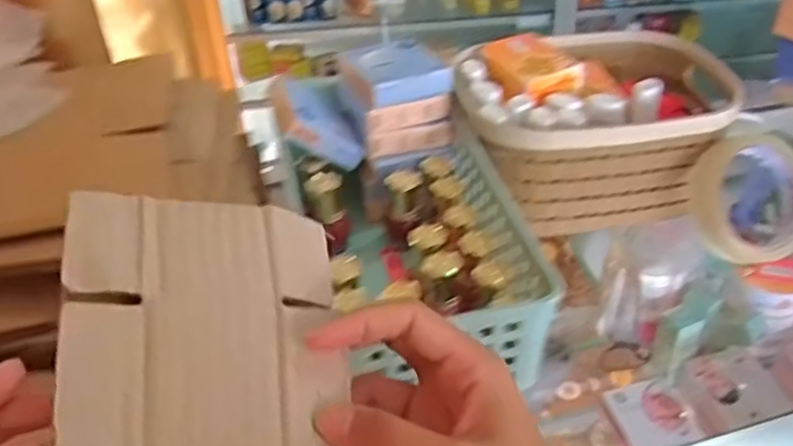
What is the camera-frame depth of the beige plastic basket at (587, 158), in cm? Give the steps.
Edge pixels: (457, 101), (743, 101)
Physical size across the view ≈ 23.5 cm
Size in the image = 743 - 457 = 286 px
Focal length ≈ 690 px
Distance from the camera = focal length · physical size / size in the image = 690 · 23.5 / 286 = 56.7 cm
